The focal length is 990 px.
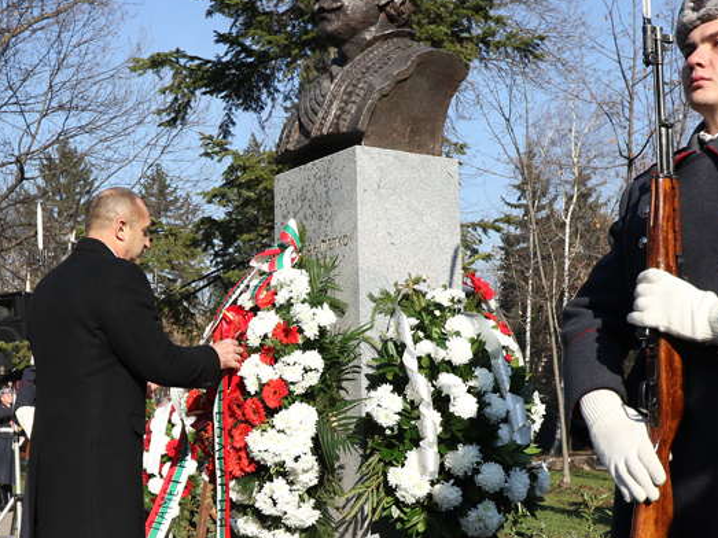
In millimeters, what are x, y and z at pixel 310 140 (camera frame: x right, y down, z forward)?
(-234, -608, 4732)

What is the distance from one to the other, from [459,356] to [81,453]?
152 cm

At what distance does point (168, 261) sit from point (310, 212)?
27.1 ft

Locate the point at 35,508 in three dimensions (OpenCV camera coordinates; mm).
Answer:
(-1198, 887, 3505)

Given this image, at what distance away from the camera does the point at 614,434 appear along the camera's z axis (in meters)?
1.93

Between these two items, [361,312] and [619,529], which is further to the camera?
[361,312]

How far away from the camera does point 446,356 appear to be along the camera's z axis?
3982 mm

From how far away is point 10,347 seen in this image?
11892 mm

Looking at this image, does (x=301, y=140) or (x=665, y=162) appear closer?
(x=665, y=162)

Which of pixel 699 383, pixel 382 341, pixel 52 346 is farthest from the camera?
pixel 382 341

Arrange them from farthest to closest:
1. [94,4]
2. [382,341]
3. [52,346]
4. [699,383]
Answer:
[94,4], [382,341], [52,346], [699,383]

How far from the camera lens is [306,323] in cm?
410

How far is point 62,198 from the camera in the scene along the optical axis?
28318mm

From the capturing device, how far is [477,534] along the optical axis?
3899 mm

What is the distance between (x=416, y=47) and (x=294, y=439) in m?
2.00

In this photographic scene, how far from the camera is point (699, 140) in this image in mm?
2154

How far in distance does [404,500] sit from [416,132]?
1731 mm

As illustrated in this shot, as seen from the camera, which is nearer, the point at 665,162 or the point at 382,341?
the point at 665,162

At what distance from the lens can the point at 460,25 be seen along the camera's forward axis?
13.7m

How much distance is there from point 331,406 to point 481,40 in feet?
34.1

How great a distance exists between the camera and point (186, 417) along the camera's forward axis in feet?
15.5

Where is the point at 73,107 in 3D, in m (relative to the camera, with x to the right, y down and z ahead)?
(-6.09, -3.45, 20.68)

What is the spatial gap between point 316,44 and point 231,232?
2.73 meters
